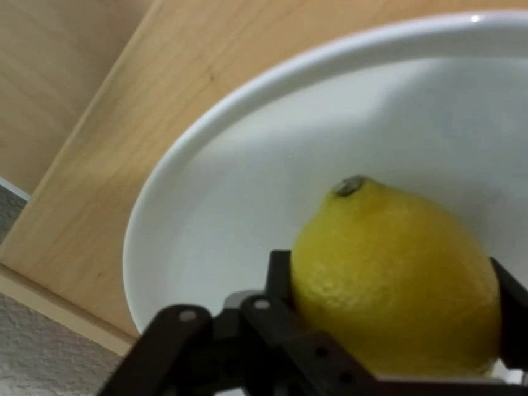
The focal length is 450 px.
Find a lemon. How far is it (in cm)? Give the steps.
Location: (397, 297)
Edge pixels: (309, 220), (497, 354)
Size in pixels = sqrt((497 - 309)^2 + (354 - 220)^2) = 231 px
Physical size: about 7.0 cm
Depth = focal length * physical size / size in pixels = 450 * 7.0 / 231 = 13.6 cm
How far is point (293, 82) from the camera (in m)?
0.134
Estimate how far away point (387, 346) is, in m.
0.125
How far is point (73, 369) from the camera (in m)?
0.338
